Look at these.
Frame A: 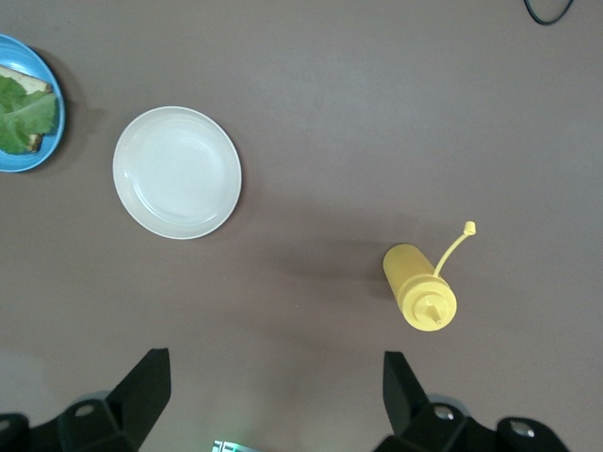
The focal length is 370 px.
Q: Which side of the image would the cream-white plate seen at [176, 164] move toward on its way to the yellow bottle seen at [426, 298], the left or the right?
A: right
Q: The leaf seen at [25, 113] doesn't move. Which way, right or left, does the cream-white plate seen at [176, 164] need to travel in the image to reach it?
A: left
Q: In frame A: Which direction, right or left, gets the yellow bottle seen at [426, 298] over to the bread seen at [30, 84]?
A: left
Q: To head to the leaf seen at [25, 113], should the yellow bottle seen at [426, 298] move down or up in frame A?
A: up
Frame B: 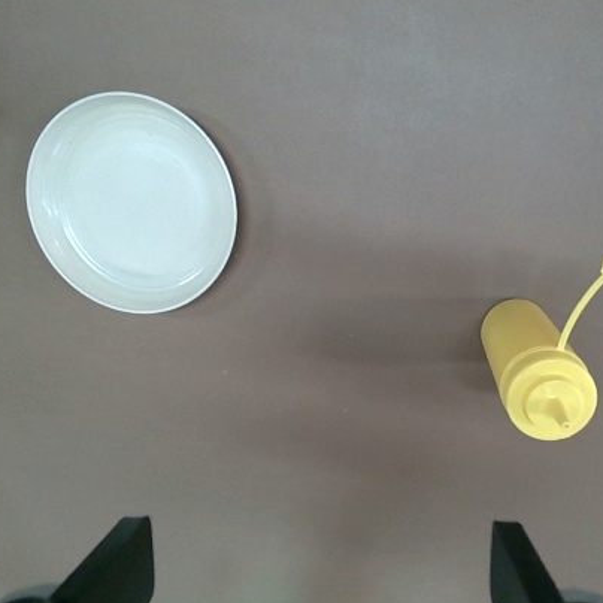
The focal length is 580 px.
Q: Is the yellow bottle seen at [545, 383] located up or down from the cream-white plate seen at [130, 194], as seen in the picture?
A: down
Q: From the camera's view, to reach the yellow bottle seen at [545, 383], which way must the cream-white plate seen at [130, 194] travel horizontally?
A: right
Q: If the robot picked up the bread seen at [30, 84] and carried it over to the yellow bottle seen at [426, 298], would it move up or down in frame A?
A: down
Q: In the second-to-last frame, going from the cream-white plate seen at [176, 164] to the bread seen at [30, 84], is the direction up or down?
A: up
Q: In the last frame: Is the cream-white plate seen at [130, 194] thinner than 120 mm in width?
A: no
